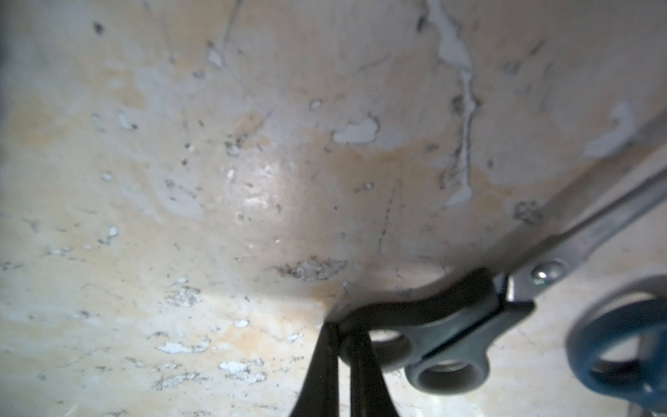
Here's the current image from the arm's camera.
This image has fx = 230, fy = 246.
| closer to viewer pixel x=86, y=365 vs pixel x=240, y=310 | pixel x=240, y=310 |
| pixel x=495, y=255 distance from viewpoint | 6.9 cm |
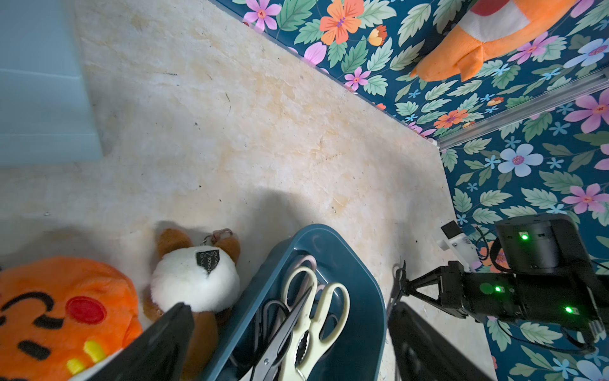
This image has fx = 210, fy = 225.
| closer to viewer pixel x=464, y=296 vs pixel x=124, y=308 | pixel x=124, y=308 |
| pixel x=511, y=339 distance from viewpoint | 58.4 cm |
